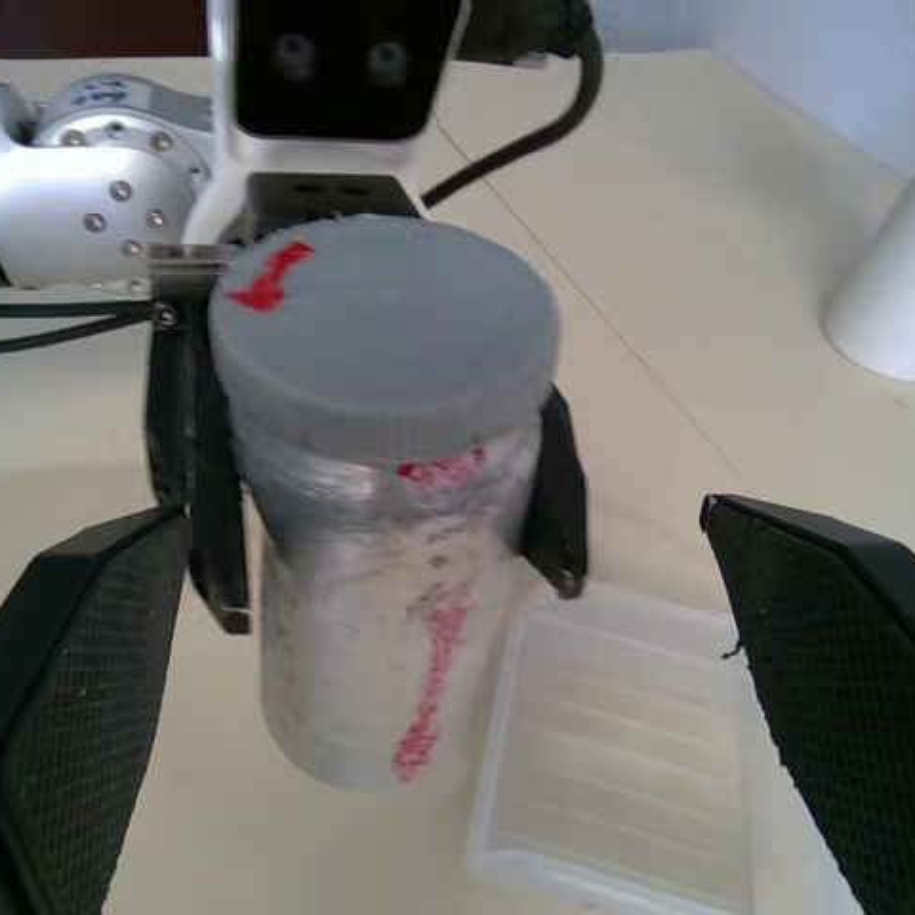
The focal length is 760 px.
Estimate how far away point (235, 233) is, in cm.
16.6
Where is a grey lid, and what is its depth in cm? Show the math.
Location: (408, 338)
Opposite edges: (213, 354), (557, 323)
Span in the image = √((557 - 213)² + (354 - 323)²) = 345 px
Physical span ≈ 4.4 cm
Depth = focal length · physical span / span in the image = 760 · 4.4 / 345 = 9.7 cm
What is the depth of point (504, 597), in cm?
12.7
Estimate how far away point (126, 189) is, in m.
0.20
